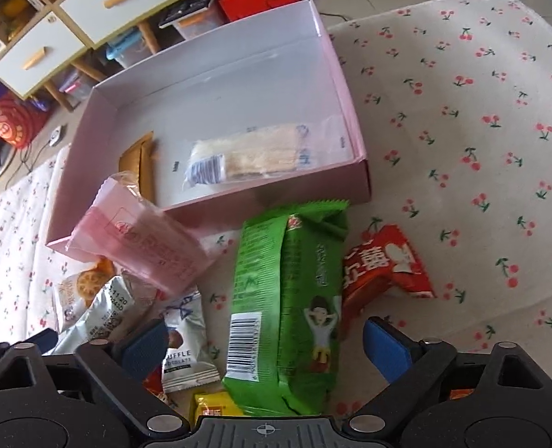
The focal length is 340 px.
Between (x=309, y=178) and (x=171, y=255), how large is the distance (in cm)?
9.0

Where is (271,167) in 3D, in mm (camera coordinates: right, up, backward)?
(-3, 37, -226)

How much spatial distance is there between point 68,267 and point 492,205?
0.349 m

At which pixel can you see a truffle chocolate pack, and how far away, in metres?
[185,336], 0.198 metres

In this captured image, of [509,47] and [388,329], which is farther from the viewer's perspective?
[509,47]

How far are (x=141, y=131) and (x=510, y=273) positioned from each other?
33.4 cm

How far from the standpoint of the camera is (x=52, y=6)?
71.5cm

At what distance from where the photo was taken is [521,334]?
146 millimetres

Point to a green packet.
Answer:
(289, 304)

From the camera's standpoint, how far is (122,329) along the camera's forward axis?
0.675 ft

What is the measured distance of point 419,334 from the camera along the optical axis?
168mm

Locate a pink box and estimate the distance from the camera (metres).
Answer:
(331,59), 0.235 metres

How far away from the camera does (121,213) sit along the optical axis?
165 millimetres

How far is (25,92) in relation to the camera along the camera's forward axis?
3.129 ft

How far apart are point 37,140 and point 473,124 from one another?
59.29 inches

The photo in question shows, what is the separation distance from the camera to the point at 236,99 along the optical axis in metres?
0.294

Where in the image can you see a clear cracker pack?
[251,154]

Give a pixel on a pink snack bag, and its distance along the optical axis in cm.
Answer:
(146, 239), 17.7 cm

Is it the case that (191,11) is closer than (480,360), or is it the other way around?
(480,360)

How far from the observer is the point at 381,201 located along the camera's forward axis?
0.688ft

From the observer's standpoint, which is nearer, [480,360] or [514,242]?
[480,360]

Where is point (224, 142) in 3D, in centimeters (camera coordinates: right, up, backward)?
(-3.6, 5.9, -24.2)
